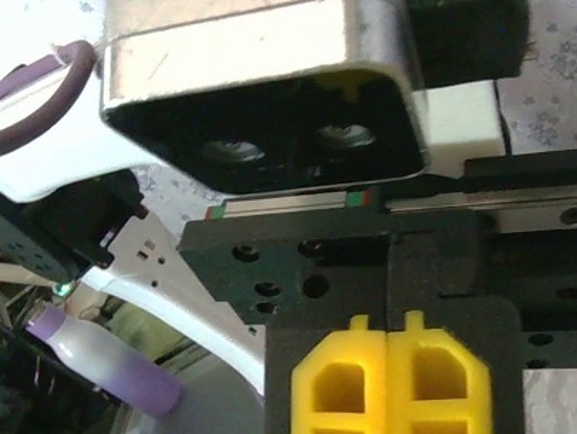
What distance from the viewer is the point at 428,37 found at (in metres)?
0.074

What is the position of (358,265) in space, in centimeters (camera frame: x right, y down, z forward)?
(1.6, 1.1, 12.6)

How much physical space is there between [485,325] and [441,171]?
0.041 meters

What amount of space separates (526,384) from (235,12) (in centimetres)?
50.7

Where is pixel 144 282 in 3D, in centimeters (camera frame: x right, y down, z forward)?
(-10.6, 4.9, 42.3)

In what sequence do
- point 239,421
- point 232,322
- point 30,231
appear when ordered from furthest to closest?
point 239,421 > point 232,322 > point 30,231

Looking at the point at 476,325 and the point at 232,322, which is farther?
the point at 232,322

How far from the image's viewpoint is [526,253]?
5.06 inches

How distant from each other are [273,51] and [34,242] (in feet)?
1.184

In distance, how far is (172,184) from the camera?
74.4 centimetres

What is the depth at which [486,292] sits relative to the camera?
4.19 inches

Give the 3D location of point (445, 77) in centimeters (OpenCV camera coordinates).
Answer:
(2.3, -2.1, 8.2)

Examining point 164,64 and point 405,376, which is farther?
point 405,376

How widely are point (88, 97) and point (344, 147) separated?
21.5cm

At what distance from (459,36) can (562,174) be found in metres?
0.058

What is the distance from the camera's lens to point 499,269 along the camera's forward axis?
12.9 cm

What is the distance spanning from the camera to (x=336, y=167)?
9.1 cm

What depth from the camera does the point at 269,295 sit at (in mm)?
144

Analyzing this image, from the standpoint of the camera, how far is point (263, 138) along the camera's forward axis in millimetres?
83

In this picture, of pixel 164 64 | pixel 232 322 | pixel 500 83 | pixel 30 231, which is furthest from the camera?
pixel 500 83

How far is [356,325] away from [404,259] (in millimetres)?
17

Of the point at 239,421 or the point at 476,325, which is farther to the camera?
the point at 239,421

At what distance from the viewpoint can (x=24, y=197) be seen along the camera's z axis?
0.367 metres
